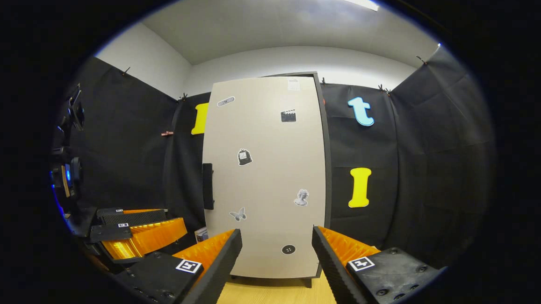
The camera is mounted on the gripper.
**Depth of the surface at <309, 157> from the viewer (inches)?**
14.1 in

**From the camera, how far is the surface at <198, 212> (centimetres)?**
88.3 cm

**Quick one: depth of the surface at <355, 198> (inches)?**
31.8 in

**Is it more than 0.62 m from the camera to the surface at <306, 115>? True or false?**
false

